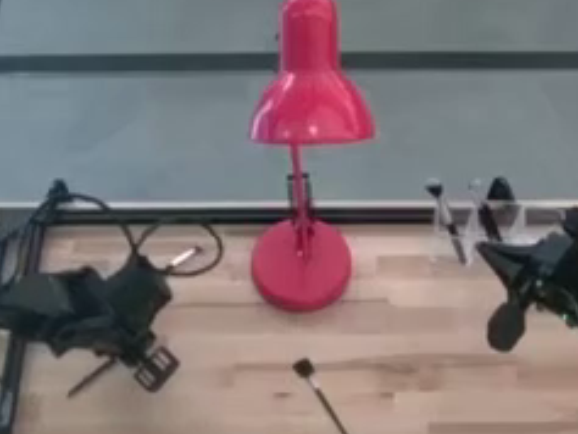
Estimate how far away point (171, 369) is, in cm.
101.4
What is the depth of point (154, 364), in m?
1.01
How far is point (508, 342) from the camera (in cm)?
89.7
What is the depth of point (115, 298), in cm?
91.1
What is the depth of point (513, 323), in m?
0.88
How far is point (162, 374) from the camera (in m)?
1.01
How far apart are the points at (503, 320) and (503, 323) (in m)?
0.003
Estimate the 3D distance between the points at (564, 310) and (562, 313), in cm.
0.6
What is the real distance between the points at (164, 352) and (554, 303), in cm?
49.0
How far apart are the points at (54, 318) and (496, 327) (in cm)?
48.6
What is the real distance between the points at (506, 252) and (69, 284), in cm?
51.1
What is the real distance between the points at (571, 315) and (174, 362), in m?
0.49
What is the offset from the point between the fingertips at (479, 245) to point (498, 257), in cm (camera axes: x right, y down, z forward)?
1.8, 1.7, -2.5
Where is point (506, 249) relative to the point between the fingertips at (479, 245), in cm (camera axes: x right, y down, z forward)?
2.7, 0.8, -2.3
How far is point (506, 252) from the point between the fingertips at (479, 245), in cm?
3.7
